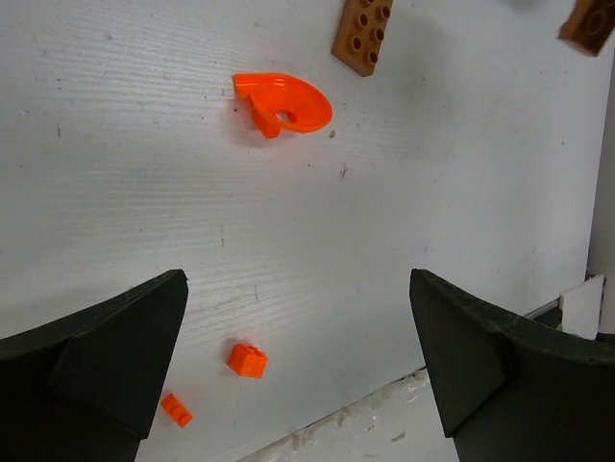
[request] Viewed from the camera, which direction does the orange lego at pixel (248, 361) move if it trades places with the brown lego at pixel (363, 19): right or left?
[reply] right
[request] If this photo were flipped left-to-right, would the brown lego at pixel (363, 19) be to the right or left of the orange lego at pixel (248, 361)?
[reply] left
